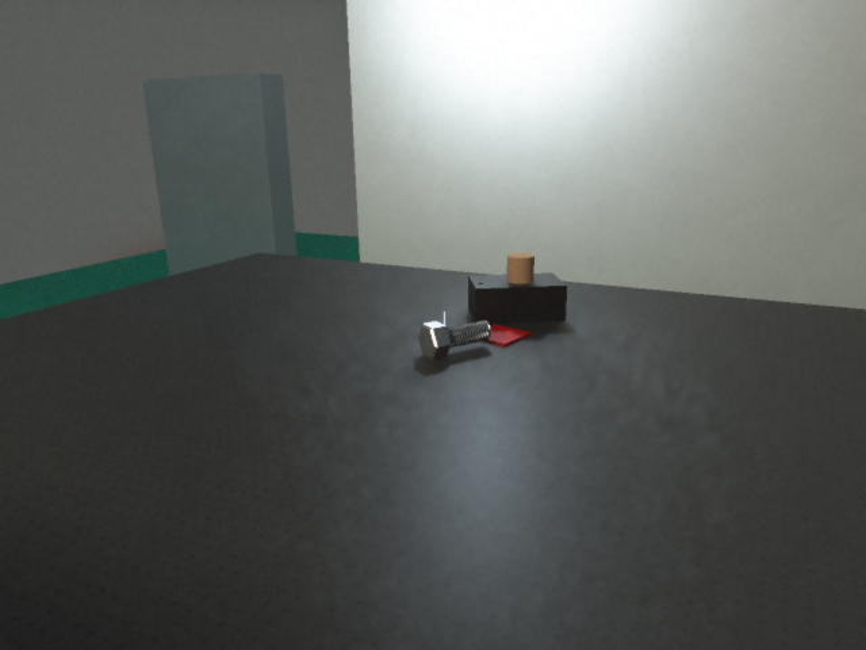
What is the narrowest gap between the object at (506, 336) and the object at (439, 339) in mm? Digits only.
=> 7
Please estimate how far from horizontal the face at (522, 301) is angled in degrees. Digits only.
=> 90
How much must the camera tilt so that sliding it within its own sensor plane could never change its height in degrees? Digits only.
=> 73
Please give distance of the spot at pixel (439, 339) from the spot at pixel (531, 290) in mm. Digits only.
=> 156
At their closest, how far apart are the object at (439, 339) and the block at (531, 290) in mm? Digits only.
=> 62
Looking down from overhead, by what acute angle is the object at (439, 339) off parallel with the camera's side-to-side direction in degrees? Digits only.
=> 30
